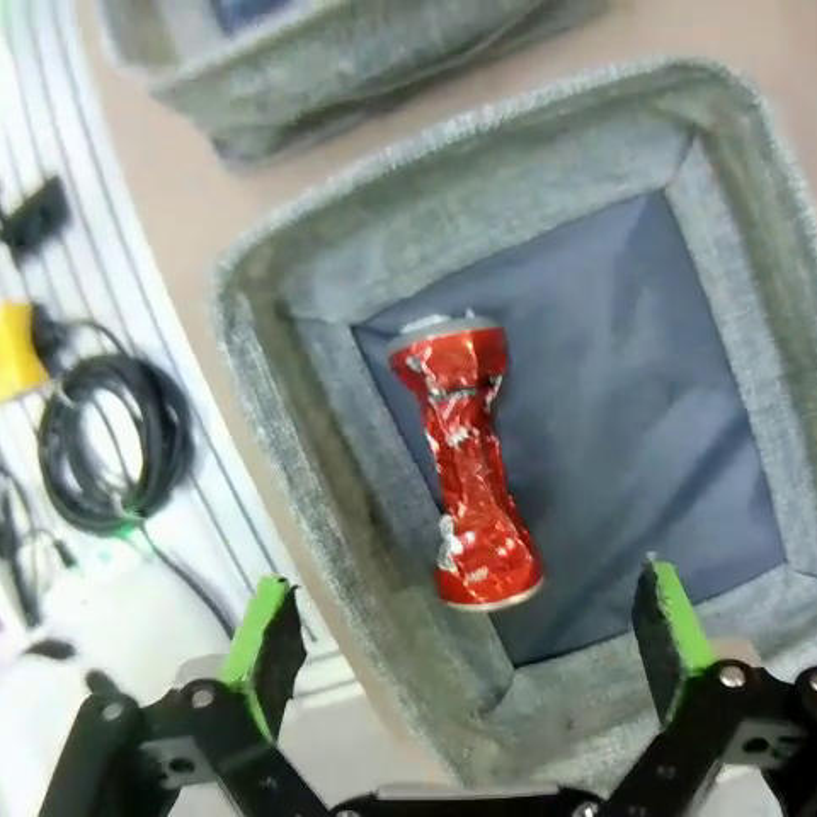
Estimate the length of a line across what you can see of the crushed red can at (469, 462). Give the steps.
Actual span ≈ 12.7 cm
Opposite edges: (441, 318), (499, 609)
Apparent span = √((499 - 441)² + (609 - 318)²) = 297 px
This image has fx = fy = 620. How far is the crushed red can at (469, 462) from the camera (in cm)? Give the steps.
Depth = focal length · actual span / apparent span = 620 · 12.7 / 297 = 26.5 cm
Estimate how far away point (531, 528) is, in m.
0.30
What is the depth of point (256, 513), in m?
0.47
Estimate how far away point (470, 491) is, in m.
0.26
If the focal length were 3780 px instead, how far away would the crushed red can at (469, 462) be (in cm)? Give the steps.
Depth = focal length · actual span / apparent span = 3780 · 12.7 / 297 = 161.6 cm
